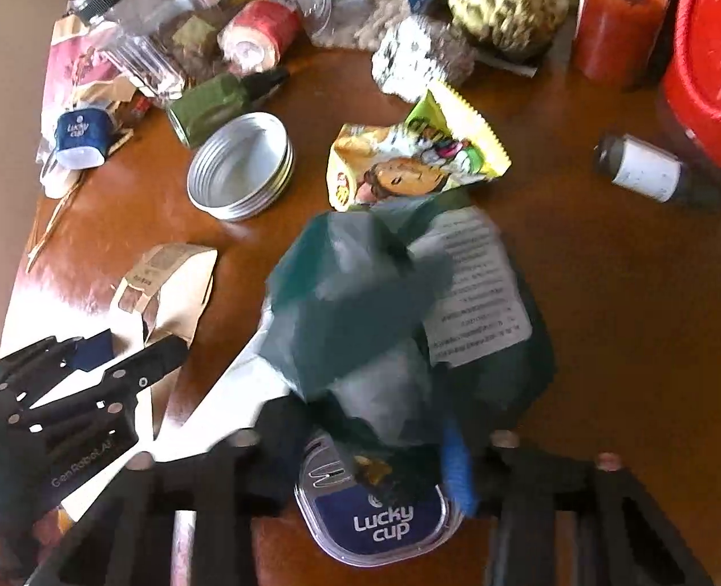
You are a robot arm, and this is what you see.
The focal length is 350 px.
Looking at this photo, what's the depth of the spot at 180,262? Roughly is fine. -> about 7 in
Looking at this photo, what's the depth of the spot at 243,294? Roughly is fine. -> about 7 in
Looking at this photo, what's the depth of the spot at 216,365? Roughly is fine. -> about 7 in
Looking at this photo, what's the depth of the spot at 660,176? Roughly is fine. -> about 5 in
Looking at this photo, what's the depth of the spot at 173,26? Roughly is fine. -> about 8 in
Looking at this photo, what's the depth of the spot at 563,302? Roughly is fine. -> about 5 in
